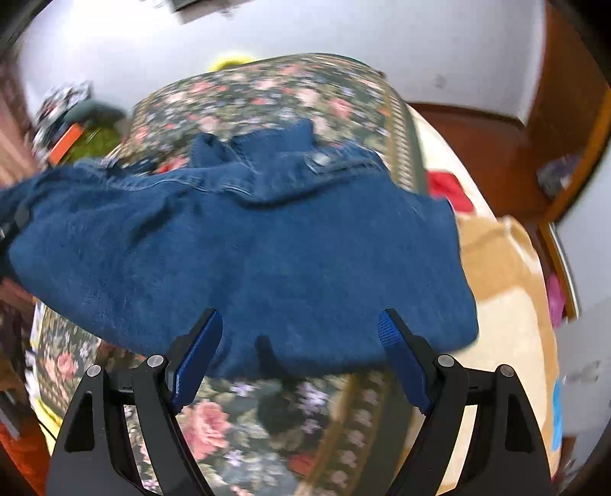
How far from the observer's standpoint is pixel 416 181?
0.287 m

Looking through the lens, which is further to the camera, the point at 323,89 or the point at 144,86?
the point at 144,86

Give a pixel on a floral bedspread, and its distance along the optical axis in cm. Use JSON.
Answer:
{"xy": [267, 95], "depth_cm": 42.0}

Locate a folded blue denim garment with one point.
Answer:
(267, 260)

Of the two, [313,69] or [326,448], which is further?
[313,69]

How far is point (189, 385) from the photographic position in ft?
0.227

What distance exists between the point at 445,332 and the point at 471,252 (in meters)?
0.117

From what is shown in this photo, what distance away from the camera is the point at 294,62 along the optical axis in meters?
0.472

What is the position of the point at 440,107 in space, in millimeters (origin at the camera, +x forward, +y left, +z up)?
(1145, -951, 973)

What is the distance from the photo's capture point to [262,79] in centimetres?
48.0

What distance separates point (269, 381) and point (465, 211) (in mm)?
334

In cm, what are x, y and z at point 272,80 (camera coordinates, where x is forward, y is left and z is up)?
(46.0, 6.2, 41.7)

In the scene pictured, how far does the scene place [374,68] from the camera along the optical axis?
1.007 meters

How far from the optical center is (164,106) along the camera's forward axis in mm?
464

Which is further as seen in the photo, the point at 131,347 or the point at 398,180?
the point at 398,180

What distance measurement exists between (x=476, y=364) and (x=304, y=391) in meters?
0.160

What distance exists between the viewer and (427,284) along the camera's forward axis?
0.169 m

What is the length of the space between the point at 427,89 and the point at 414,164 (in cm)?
134.3

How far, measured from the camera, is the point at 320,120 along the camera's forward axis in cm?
38.7
